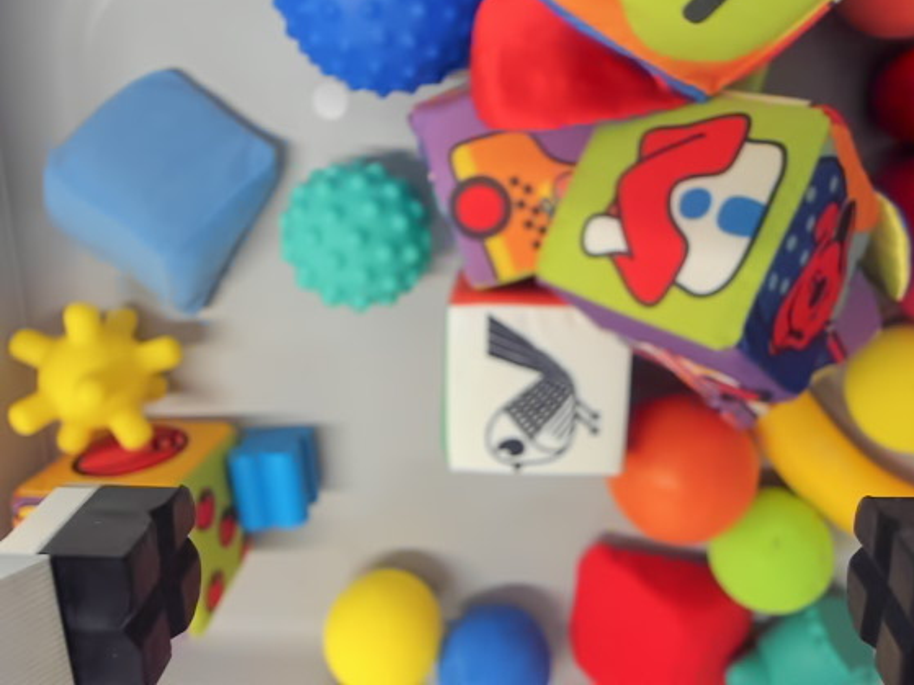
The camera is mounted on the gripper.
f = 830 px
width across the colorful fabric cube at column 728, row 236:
102 mm
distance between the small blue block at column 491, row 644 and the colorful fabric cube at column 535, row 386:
163 mm
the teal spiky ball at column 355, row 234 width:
65 mm
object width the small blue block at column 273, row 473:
42 mm
